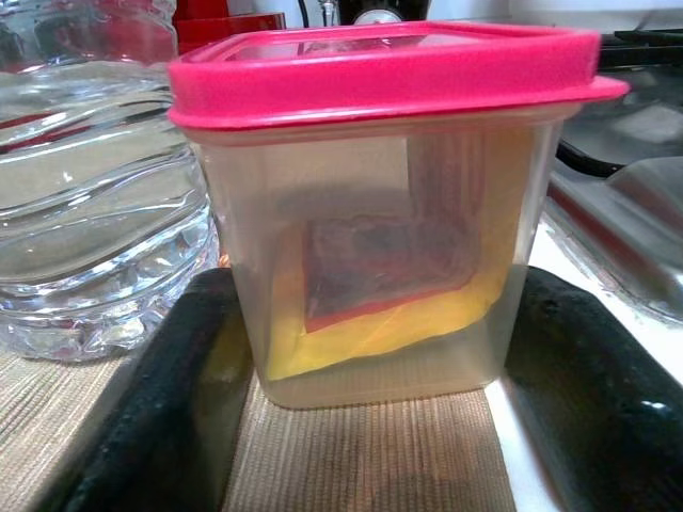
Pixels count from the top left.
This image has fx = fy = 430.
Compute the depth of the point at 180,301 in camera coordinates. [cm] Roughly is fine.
approx. 8 cm
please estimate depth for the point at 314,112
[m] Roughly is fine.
approx. 0.06 m
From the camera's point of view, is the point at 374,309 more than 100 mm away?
no
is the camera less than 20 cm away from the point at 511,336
yes
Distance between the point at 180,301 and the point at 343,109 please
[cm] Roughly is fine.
approx. 5 cm
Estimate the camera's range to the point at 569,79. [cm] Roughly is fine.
approx. 6 cm
